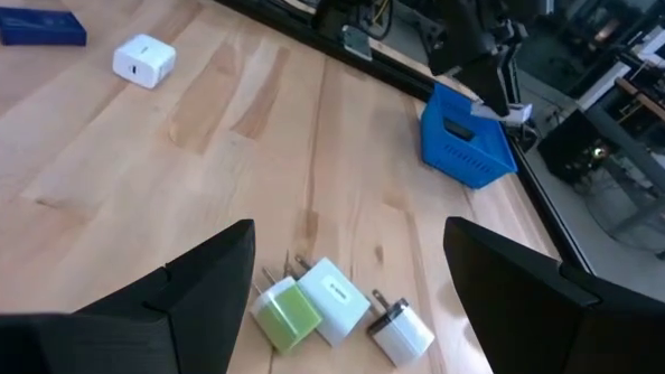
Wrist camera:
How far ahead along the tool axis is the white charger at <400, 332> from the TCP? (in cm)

9.3 cm

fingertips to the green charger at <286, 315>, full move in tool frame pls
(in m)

0.034 m left, 0.096 m down, 0.075 m forward

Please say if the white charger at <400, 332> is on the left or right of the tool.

right

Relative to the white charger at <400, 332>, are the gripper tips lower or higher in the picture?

higher

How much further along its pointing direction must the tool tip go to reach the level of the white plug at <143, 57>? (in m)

0.247 m

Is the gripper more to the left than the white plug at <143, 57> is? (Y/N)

N

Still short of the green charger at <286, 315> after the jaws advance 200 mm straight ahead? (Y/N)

N

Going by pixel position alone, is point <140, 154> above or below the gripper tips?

above

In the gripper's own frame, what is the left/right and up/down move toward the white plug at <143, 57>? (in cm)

17.5 cm left, 4.1 cm up

